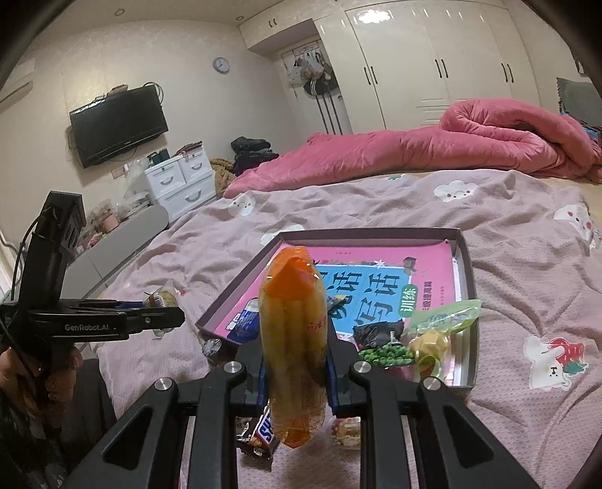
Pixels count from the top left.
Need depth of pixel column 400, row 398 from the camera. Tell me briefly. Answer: 6.3 centimeters from the camera.
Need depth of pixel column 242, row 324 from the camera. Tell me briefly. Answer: 25.4 centimeters from the camera.
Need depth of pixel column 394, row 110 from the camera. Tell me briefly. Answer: 192.8 centimeters from the camera.
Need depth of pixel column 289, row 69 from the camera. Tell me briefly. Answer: 247.3 centimeters from the camera.
